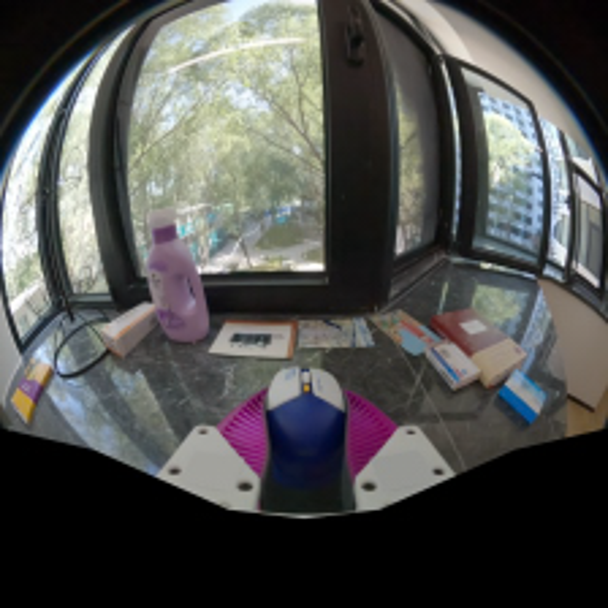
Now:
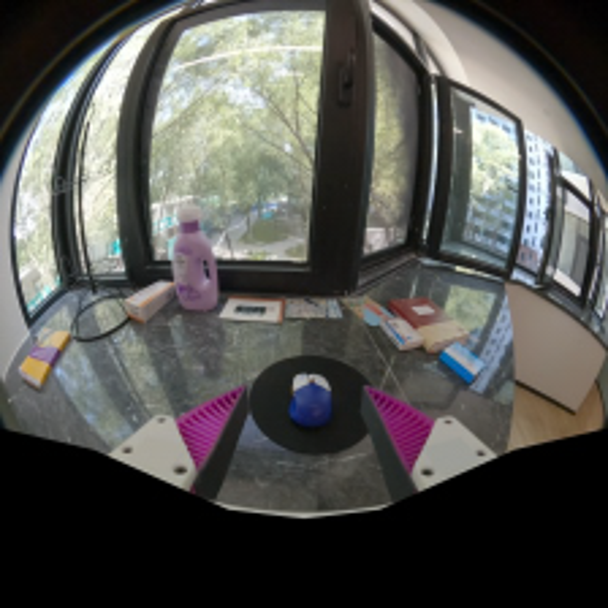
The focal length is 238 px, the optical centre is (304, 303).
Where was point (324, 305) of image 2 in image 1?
[349, 327]
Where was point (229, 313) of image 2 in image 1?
[222, 345]
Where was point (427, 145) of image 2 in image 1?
[448, 129]
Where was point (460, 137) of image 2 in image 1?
[477, 120]
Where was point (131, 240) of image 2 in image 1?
[110, 255]
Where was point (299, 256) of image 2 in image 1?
[317, 262]
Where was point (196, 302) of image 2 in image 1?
[181, 331]
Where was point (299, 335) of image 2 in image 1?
hidden
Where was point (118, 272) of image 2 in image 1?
[102, 292]
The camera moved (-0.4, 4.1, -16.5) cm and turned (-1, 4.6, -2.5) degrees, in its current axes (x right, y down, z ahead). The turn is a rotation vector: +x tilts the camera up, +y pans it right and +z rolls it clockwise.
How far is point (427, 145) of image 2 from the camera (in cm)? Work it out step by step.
Same point in image 1: (448, 129)
Lens distortion: too large to triangulate
Depth ≈ 88.5 cm
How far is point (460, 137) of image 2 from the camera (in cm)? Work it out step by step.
Same point in image 1: (477, 120)
Lens distortion: too large to triangulate
Depth ≈ 78.3 cm
